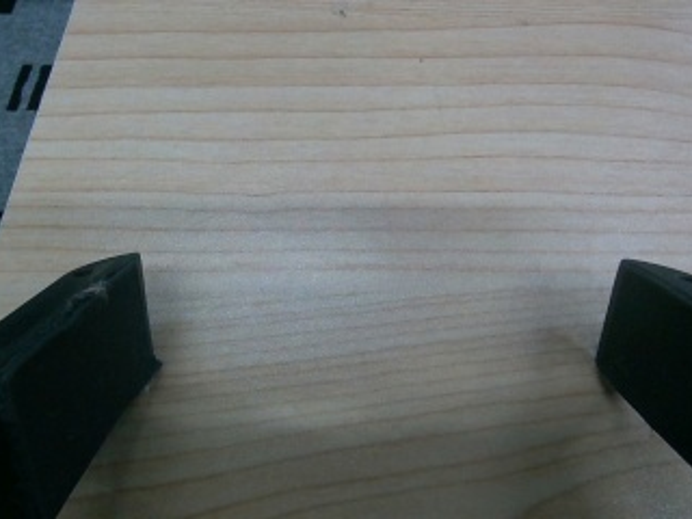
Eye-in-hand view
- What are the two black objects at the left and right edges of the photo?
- They are the fingers of a gripper.
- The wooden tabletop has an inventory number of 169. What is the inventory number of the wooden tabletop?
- Number 169
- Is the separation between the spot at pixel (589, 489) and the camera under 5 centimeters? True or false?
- False
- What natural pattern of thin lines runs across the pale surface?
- Grain
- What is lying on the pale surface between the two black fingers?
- Nothing, it is empty
